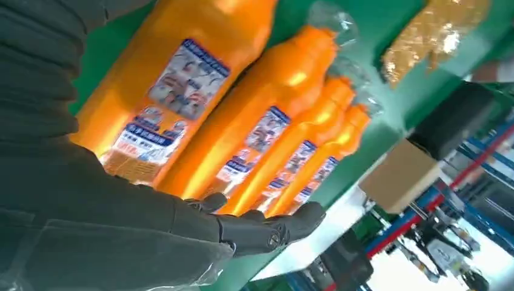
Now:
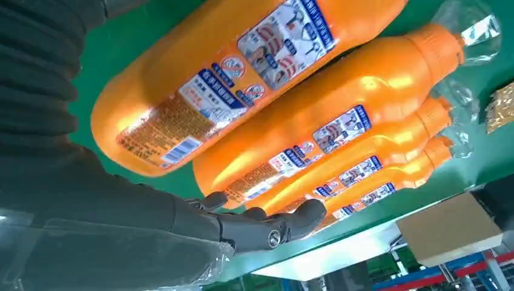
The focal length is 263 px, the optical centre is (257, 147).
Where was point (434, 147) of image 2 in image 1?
[353, 115]
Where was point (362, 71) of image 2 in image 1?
[264, 80]
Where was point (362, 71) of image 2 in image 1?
[263, 80]
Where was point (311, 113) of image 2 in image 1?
[236, 126]
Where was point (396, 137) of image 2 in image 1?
[317, 119]
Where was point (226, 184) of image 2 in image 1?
hidden
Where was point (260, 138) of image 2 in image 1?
[202, 160]
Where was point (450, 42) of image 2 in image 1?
[322, 37]
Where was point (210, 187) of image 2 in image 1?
hidden
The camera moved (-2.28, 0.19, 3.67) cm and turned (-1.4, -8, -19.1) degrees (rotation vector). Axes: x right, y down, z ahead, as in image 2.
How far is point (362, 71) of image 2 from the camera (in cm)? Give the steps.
Match in image 1: (264, 80)
Lens distortion: small
Corrected for the turn = (264, 80) rotated by (1.4, 8, 19.1) degrees = (324, 84)
Disparity in x = 324 - 362 = -38 px
Pixels from centre = 324 - 257 = 67 px
Depth = (focal length * move right - pixels from centre * move ahead) / disparity = (263 * (-2.28) - 67 * 3.67) / (-38) = (-599.64 - 245.89) / (-38) = -845.53 / (-38) = 22.3 cm
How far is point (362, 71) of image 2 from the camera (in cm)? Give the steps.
Match in image 1: (263, 80)
Lens distortion: small
Corrected for the turn = (263, 80) rotated by (1.4, 8, 19.1) degrees = (323, 84)
Disparity in x = 323 - 362 = -39 px
Pixels from centre = 323 - 257 = 66 px
Depth = (focal length * move right - pixels from centre * move ahead) / disparity = (263 * (-2.28) - 66 * 3.67) / (-39) = (-599.64 - 242.22) / (-39) = -841.86 / (-39) = 21.6 cm
